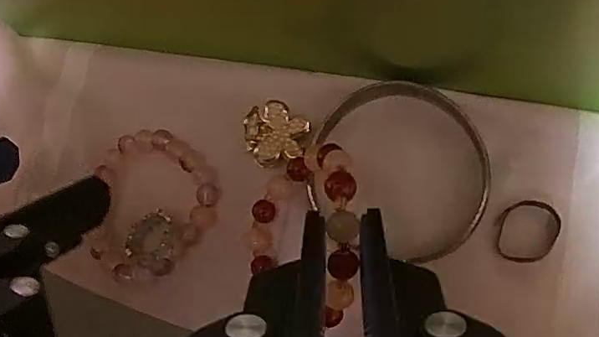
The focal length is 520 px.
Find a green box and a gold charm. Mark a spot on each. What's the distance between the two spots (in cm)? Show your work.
Green box: at (519, 28), depth ≈ 13.2 cm
Gold charm: at (272, 133), depth ≈ 17.2 cm
Offset across the image ≈ 7.7 cm
Depth offset = 17.2 - 13.2 = 4.0 cm
Distance = √(offset across the image² + depth offset²) = √(7.7² + 4.0²) = 8.7 cm
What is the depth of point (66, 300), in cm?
16.1
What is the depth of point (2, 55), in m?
0.217
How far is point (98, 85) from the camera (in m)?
0.199
